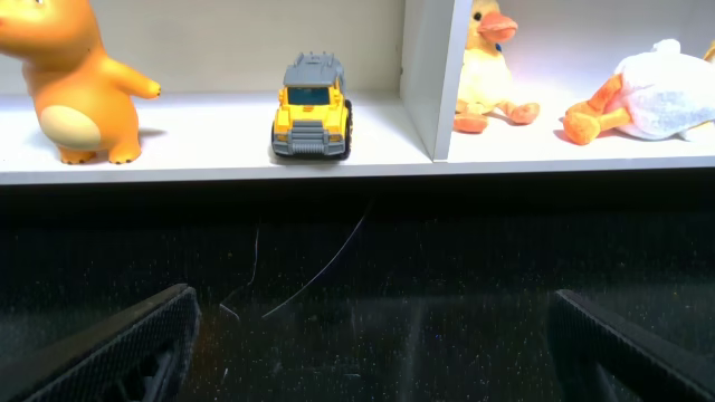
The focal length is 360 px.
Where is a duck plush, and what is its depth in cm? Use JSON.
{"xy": [654, 101], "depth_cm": 30.4}
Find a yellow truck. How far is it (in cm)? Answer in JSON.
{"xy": [311, 133], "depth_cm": 27.0}
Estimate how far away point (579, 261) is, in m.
0.344
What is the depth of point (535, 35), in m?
0.393
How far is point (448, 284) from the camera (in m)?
0.319
